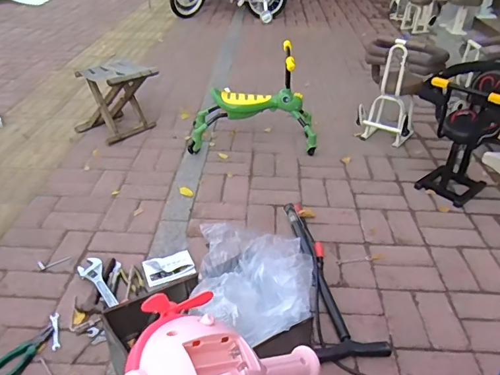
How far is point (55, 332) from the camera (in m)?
1.14
